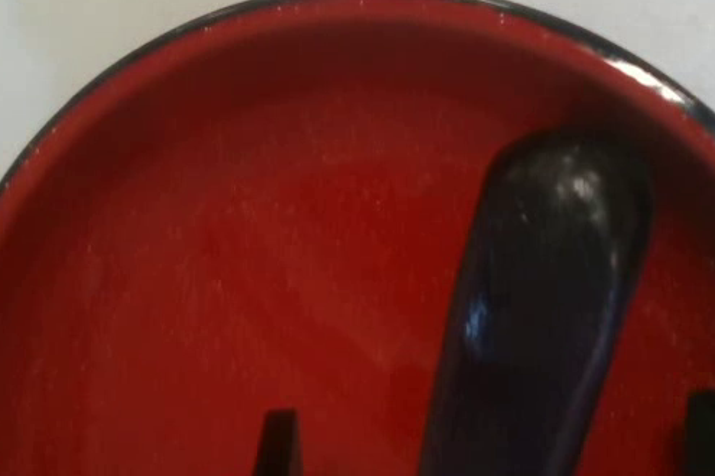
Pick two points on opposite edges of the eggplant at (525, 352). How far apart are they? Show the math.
True size: about 3.6 cm
Edge pixels: (447, 330), (605, 375)
Size in the image = sqrt((605 - 447)^2 + (375 - 330)^2) = 164 px
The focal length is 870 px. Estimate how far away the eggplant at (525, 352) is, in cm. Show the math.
Depth = focal length * true size / size in the image = 870 * 3.6 / 164 = 19.1 cm
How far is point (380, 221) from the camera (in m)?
0.238
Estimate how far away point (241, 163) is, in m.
0.245
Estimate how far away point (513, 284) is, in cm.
19.3
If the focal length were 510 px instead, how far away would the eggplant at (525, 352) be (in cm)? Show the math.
Depth = focal length * true size / size in the image = 510 * 3.6 / 164 = 11.2 cm
